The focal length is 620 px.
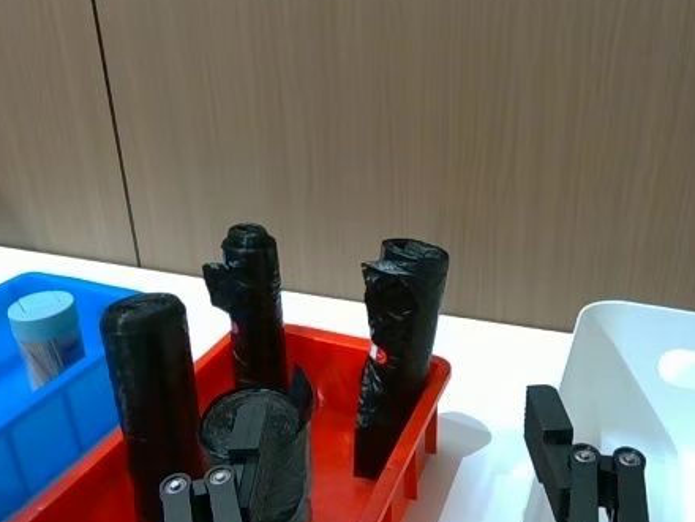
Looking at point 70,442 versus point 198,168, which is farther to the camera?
point 198,168

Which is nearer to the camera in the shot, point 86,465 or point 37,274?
point 86,465

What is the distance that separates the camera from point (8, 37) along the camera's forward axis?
0.700m

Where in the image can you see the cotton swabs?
(45, 329)

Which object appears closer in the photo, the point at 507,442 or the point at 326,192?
the point at 507,442

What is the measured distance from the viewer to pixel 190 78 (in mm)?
645

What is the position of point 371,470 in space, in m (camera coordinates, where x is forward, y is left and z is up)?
(0.437, -0.017, -0.143)

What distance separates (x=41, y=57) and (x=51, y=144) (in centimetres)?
10.1

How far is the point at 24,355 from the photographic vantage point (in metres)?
0.523

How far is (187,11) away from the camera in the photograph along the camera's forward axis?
24.25 inches

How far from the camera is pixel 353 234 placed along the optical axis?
0.656m

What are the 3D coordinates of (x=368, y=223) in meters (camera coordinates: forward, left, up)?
(0.644, -0.023, 0.039)

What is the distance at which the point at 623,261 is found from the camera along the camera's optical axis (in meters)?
0.567

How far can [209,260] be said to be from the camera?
736 millimetres

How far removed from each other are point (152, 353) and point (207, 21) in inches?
15.55

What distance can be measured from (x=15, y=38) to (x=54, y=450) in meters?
0.480

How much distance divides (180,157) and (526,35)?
1.275 feet

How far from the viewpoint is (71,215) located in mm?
782
